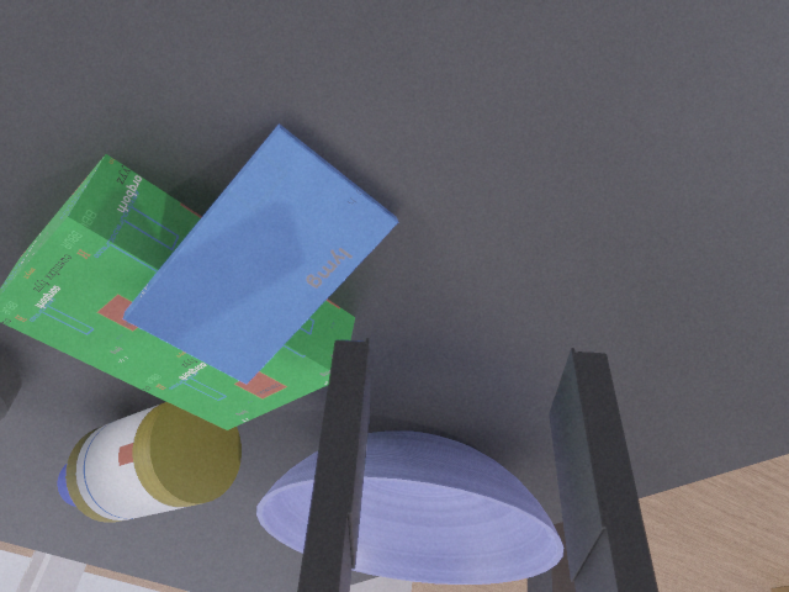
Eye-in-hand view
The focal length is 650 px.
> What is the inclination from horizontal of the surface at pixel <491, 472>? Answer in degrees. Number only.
54
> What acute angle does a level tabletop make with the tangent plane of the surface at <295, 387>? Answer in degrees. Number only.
0
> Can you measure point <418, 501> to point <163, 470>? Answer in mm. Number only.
168
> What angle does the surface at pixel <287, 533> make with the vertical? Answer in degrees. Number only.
27
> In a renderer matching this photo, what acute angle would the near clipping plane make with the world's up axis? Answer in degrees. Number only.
38
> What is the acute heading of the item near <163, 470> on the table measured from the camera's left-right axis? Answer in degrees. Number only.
39
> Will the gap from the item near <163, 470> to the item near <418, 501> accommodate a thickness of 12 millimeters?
Yes.
